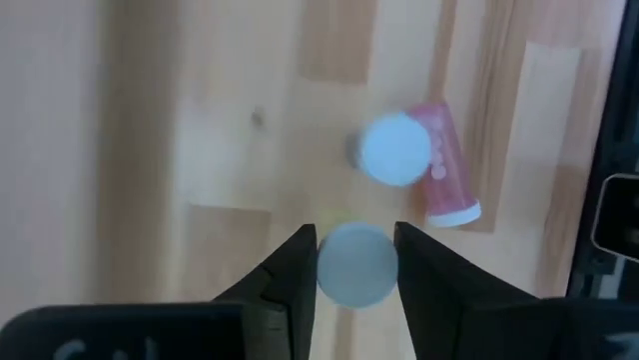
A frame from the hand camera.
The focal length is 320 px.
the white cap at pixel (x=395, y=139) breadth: 2.7 centimetres
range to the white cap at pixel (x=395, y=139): 11.9 centimetres
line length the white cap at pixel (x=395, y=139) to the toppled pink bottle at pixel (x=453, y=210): 6.7 centimetres
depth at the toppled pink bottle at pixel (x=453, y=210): 16.4 centimetres
